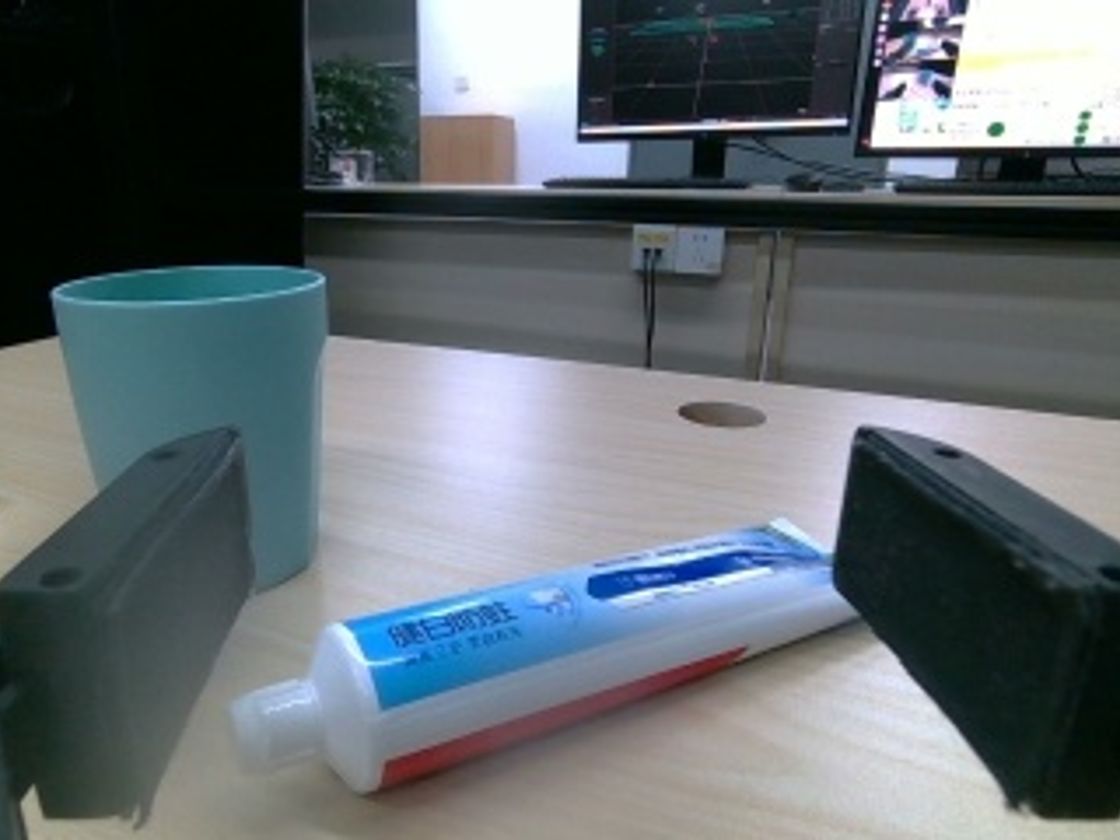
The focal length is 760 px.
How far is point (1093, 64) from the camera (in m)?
1.311
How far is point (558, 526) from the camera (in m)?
0.305
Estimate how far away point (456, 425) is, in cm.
42.3
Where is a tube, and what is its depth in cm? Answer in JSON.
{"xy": [446, 677], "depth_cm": 16.9}
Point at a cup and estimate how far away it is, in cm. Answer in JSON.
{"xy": [194, 341], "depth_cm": 21.6}
